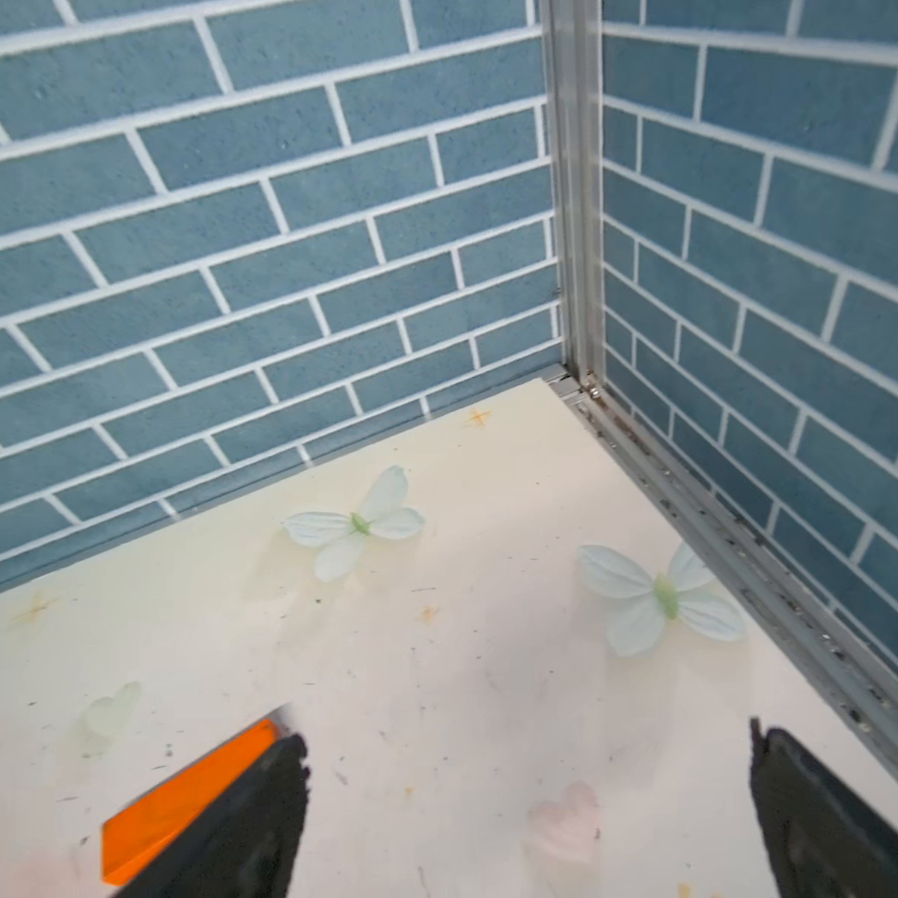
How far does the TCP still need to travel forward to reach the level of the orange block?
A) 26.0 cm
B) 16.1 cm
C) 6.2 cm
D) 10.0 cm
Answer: D
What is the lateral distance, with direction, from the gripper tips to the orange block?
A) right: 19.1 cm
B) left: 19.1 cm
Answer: B
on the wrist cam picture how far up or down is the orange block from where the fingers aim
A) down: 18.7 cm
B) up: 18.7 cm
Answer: A
